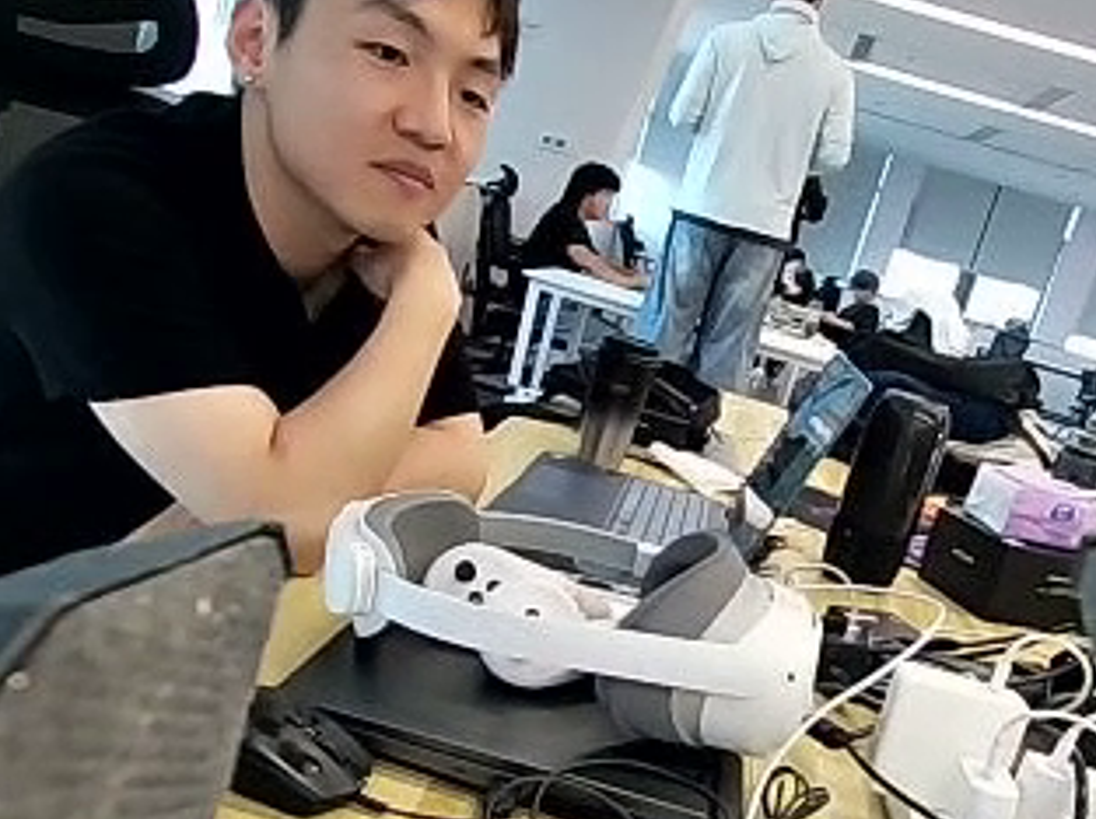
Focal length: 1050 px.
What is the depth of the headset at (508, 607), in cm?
61.3
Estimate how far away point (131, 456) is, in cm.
71.3
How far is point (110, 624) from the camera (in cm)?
7.0
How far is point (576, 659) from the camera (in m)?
0.588
